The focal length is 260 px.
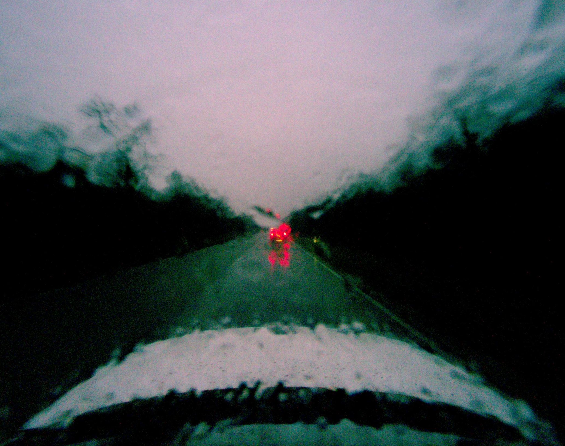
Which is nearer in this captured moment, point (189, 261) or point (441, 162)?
point (189, 261)

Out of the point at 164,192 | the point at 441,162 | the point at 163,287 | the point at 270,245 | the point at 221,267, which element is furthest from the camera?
the point at 164,192

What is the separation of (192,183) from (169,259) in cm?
2446

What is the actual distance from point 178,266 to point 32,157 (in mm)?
8659

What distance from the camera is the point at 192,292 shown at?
6.49 metres

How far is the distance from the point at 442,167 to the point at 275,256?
14034mm

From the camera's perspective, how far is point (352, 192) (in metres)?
25.1

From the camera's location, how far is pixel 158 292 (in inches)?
245

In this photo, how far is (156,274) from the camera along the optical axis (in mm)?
8757

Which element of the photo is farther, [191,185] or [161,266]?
[191,185]

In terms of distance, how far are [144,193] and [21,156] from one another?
11.2 m

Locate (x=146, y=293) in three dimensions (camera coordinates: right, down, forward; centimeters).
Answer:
(-330, 169, 623)

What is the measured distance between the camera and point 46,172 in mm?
12342

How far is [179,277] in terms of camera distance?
321 inches

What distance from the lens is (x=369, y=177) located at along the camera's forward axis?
18102mm

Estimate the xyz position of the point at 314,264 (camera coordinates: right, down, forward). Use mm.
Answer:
(2214, 2938, 18796)

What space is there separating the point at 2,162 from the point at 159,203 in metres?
15.6

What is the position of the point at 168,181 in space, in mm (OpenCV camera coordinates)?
(-15150, -5372, 34456)

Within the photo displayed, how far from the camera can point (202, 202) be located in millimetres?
37446

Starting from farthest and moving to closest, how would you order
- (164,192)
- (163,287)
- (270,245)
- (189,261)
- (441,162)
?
(164,192), (270,245), (441,162), (189,261), (163,287)

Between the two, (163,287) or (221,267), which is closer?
(163,287)

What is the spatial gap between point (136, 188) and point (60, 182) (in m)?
7.41

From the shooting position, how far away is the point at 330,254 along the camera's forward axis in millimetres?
14488
